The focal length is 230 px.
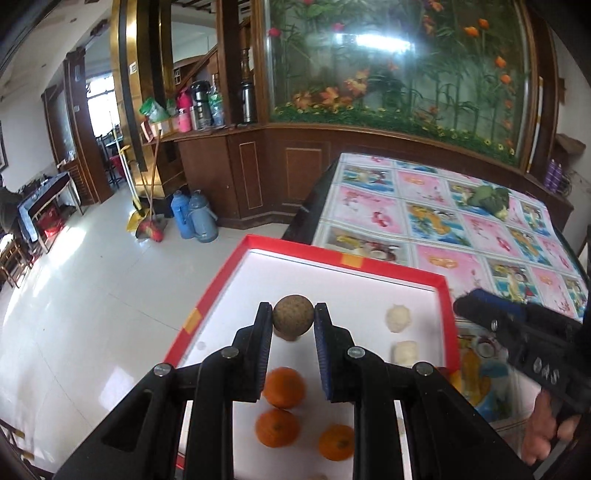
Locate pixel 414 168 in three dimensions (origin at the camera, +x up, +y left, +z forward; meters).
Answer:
(0.225, -0.335, 0.534)

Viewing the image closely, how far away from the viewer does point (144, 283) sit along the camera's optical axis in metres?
1.280

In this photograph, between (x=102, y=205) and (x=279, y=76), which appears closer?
(x=279, y=76)

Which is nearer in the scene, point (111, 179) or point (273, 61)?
point (273, 61)

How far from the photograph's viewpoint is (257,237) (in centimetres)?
28.2

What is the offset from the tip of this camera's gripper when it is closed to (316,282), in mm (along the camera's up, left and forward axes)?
(-3, -27, 132)

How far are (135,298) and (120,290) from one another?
0.635 ft

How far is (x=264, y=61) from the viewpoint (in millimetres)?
1008

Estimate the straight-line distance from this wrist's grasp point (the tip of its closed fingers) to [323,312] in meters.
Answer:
0.027

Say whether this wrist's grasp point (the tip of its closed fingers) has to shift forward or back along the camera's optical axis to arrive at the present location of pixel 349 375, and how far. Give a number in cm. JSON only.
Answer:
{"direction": "back", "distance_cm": 6.0}

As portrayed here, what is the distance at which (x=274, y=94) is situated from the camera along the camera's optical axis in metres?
1.176

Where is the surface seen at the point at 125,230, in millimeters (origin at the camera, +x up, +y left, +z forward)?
(186, 1636, 1782)

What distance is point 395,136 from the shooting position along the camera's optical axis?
41.80 inches

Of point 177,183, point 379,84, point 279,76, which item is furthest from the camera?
point 177,183

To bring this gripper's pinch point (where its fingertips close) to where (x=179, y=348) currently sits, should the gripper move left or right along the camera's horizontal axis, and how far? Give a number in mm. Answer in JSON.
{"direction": "left", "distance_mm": 103}

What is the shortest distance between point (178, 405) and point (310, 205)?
15.64 inches

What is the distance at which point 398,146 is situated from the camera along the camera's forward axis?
1.094 m

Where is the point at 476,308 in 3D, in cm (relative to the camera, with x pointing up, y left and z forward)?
(-4.1, -12.9, 11.8)

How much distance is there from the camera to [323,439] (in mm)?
123

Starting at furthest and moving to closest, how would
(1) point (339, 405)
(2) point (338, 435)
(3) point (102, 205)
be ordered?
(3) point (102, 205)
(1) point (339, 405)
(2) point (338, 435)

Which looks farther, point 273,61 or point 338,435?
point 273,61

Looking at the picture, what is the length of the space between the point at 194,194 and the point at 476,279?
154.0cm

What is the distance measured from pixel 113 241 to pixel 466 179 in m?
2.498

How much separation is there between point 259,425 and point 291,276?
172 millimetres

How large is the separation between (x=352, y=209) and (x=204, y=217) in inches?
50.75

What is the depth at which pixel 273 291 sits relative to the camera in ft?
0.827

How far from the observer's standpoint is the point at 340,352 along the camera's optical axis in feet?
0.268
